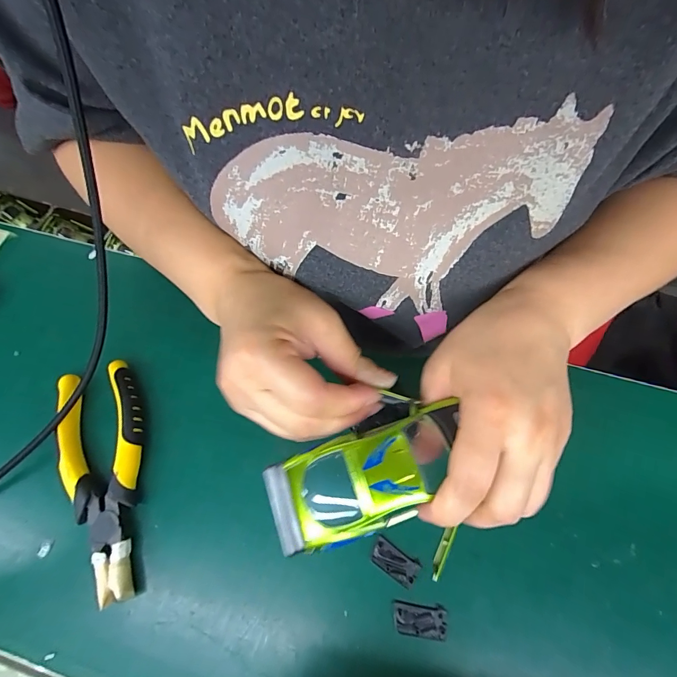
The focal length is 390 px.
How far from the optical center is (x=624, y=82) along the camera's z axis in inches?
6.27

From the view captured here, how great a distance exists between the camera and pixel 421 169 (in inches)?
7.90

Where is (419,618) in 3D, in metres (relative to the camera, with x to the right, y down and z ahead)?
(0.052, 0.181, 0.254)

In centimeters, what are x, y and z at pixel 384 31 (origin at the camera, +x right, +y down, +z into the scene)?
(1.9, -12.8, 16.3)

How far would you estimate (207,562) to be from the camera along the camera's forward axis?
0.883 feet

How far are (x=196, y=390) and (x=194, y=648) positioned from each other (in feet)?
0.57

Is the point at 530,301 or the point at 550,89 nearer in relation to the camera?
the point at 550,89

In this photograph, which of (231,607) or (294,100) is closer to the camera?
(294,100)

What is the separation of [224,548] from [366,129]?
0.28 m

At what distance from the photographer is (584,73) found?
16.4 centimetres

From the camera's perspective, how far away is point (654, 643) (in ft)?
0.83

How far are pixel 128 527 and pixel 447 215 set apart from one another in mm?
292

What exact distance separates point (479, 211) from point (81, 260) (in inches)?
13.83

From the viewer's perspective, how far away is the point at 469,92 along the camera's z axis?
176 mm

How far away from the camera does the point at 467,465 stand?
184mm

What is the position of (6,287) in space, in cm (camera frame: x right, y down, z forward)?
(-30.0, -4.6, 35.5)

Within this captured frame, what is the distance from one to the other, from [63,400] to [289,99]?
270 mm

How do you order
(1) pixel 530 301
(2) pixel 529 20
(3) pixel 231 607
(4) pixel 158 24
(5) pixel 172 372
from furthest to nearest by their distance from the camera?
(5) pixel 172 372 → (3) pixel 231 607 → (1) pixel 530 301 → (4) pixel 158 24 → (2) pixel 529 20

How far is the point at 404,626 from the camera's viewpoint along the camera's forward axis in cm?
25.4

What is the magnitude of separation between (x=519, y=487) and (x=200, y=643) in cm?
22.3

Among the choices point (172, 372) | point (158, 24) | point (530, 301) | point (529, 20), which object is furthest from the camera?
point (172, 372)

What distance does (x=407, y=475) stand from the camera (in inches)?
7.64

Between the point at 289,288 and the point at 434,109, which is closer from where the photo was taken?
the point at 434,109
